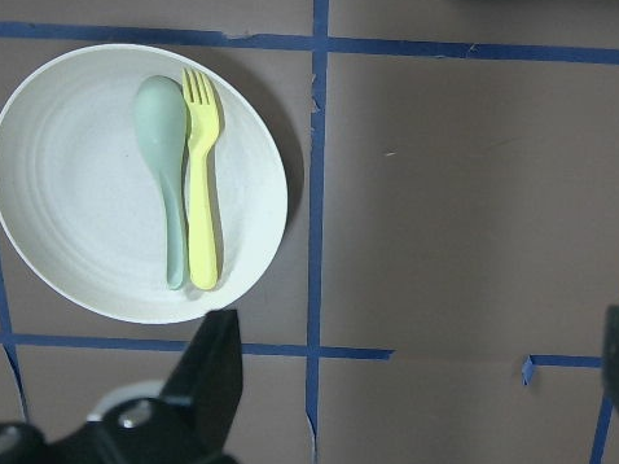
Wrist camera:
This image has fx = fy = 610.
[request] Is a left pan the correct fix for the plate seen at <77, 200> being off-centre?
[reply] yes
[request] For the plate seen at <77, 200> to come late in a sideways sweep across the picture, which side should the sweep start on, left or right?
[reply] right
